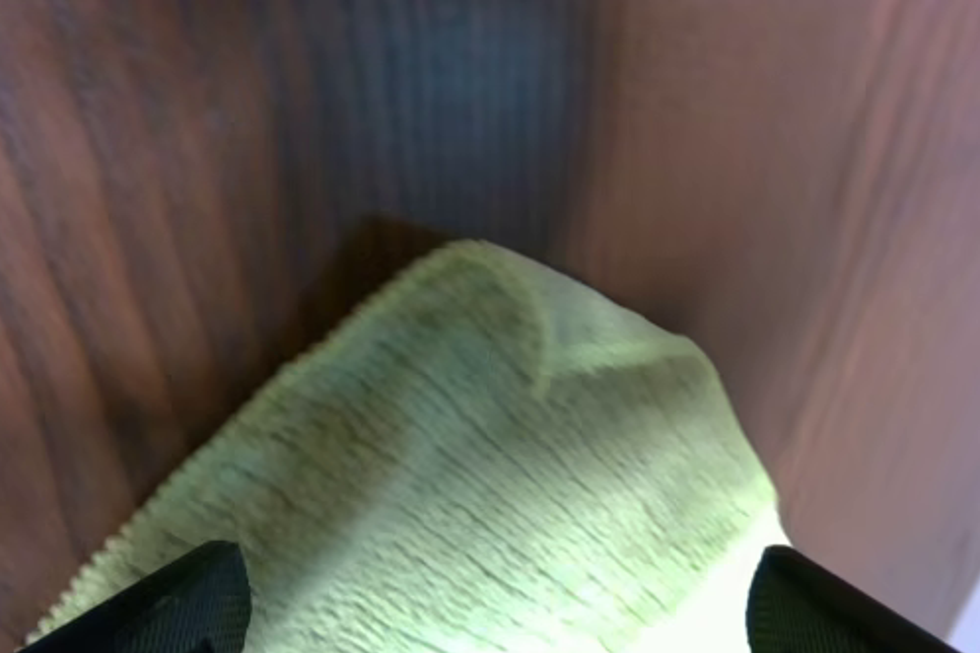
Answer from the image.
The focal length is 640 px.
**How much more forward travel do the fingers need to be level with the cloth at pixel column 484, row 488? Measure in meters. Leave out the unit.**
0.043

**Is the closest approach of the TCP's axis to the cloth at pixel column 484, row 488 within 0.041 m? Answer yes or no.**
Yes.

